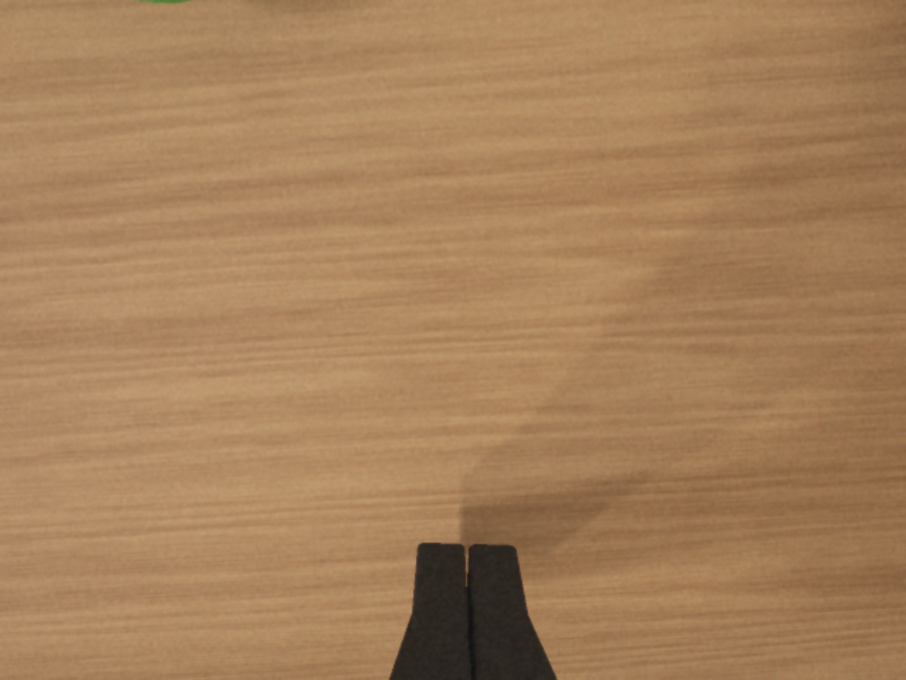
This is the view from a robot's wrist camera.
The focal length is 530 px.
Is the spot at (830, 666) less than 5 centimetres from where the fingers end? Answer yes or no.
No
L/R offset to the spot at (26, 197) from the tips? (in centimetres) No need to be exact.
8 left
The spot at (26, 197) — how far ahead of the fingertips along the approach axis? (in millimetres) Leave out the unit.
6
